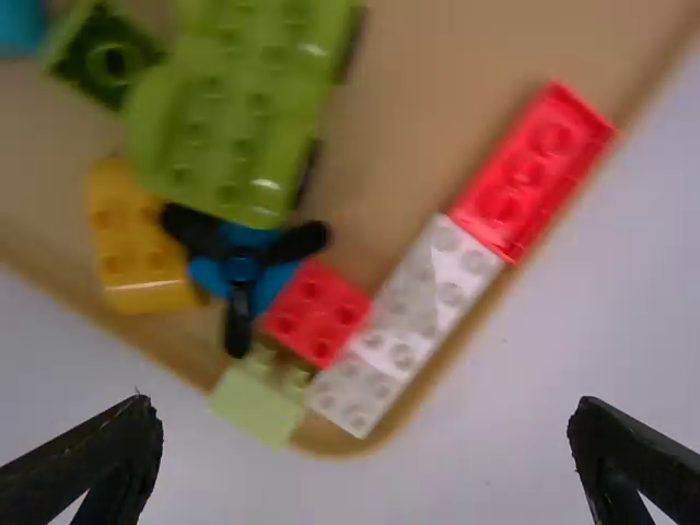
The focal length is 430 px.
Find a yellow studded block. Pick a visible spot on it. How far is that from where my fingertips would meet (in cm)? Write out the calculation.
Where the fingertips would meet: pixel (361, 421), depth: about 9.5 cm
Yellow studded block: pixel (136, 246), depth: about 15.1 cm
Forward = object depth - fingertip depth = 15.1 - 9.5 = 5.6 cm
Right of the fingertips: about -8.0 cm
Down from the fingertips: about -4.2 cm
Total distance = sqrt(forward^2 + right^2 + down^2) = sqrt(5.6^2 + (-8.0)^2 + (-4.2)^2) = 10.6 cm
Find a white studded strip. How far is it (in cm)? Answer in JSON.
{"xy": [399, 316], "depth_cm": 16.9}
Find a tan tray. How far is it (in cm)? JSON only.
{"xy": [644, 67], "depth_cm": 17.0}
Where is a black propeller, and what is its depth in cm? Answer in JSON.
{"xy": [241, 269], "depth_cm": 14.9}
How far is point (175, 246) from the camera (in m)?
0.152
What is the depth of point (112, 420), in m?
0.079
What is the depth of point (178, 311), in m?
0.177
